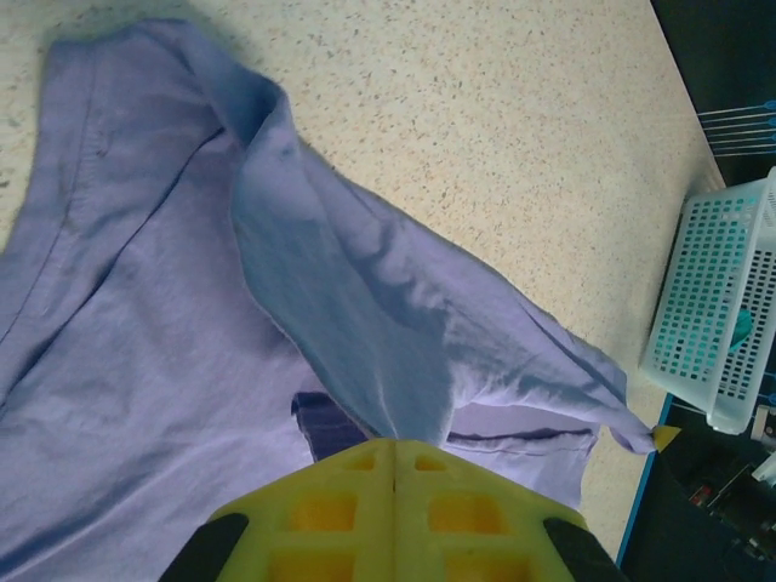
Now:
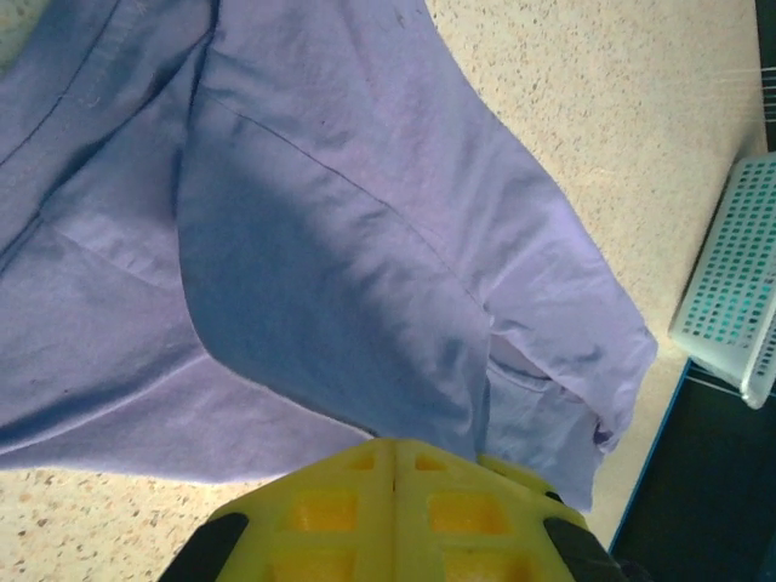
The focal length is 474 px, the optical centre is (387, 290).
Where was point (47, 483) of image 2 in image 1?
out of view
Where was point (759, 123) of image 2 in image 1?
[707, 159]
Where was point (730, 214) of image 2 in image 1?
[684, 251]
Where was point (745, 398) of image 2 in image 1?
[714, 429]
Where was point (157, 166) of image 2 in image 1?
[97, 348]
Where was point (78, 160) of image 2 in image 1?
[33, 357]
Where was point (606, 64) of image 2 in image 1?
[519, 156]
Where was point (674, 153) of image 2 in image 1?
[612, 209]
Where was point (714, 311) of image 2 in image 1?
[677, 346]
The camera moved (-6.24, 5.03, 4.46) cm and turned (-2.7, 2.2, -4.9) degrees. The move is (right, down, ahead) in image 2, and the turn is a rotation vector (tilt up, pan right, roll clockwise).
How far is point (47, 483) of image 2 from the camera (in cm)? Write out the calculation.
In image 1: out of view, so can't triangulate
Estimated depth: about 17.8 cm
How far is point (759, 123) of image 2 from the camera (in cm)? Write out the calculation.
In image 1: (707, 159)
Lens distortion: small
Without the rotation = (707, 159) rotated by (2.7, -2.2, 4.9) degrees = (696, 165)
Disparity in x = 696 - 759 = -63 px
Pixels from centre = 696 - 387 = 309 px
Depth = (focal length * move right - pixels from centre * move ahead) / disparity = (474 * (-6.24) - 309 * 4.46) / (-63) = (-2957.76 - 1378.14) / (-63) = -4335.9 / (-63) = 68.8 cm
